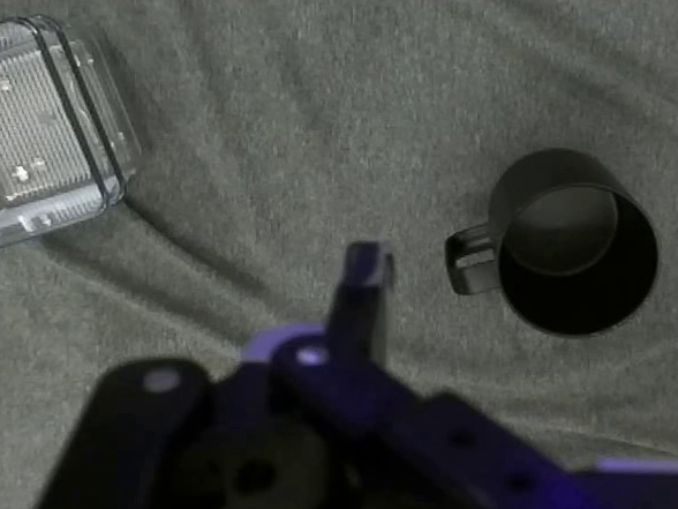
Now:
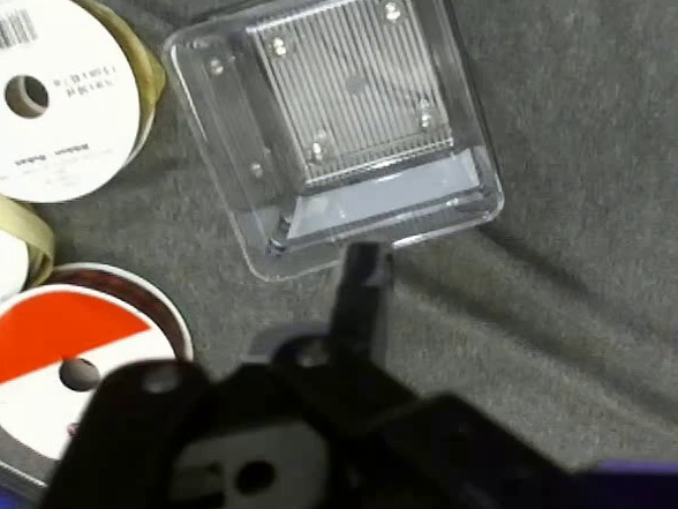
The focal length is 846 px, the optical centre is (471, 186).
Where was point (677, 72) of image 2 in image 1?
[320, 110]
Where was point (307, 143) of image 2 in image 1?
[11, 166]
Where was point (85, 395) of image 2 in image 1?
out of view
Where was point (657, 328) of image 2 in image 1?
hidden
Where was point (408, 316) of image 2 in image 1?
[123, 313]
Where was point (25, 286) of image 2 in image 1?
out of view
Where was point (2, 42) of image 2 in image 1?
out of view
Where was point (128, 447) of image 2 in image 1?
on the gripper
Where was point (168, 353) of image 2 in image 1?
out of view
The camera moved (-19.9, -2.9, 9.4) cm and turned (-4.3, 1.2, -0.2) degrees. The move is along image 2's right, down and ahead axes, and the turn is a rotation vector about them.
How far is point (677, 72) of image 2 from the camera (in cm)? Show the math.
Match in image 1: (320, 110)
Lens distortion: small
Without the rotation = (320, 110) rotated by (4.3, -1.2, 0.2) degrees = (300, 44)
Shift in x = 300 - 677 = -377 px
Pixels from centre = 300 - 471 = -171 px
Depth = (focal length × move right - pixels from centre × move ahead) / shift = (846 × (-19.9) - (-171) × 9.4) / (-377) = (-16835.4 - (-1607.4)) / (-377) = -15228 / (-377) = 40.4 cm
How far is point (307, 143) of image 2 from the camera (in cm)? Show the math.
Match in image 1: (11, 166)
Lens distortion: small
Without the rotation = (11, 166) rotated by (4.3, -1.2, 0.2) degrees = (-14, 100)
Shift in x = -14 - 307 = -321 px
Pixels from centre = -14 - 471 = -485 px
Depth = (focal length × move right - pixels from centre × move ahead) / shift = (846 × (-19.9) - (-485) × 9.4) / (-321) = (-16835.4 - (-4559)) / (-321) = -12276.4 / (-321) = 38.2 cm
